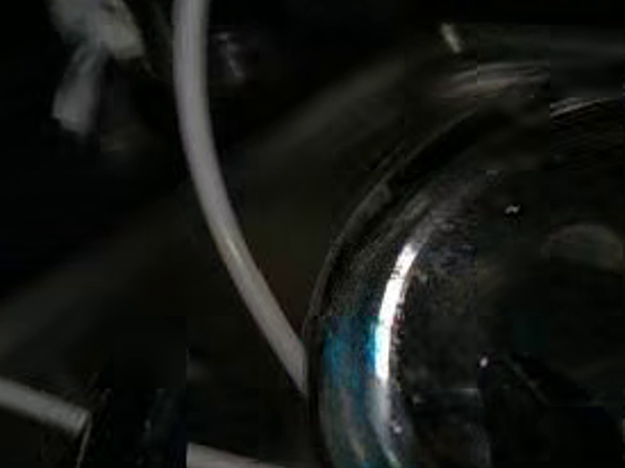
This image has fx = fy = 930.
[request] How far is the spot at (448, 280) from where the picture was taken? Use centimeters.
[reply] 13.4
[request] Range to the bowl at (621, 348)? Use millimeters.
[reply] 136
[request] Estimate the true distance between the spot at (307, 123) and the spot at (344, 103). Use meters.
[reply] 0.037
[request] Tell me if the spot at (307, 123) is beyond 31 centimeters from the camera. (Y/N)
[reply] Y
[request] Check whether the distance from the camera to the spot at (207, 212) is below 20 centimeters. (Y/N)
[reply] N
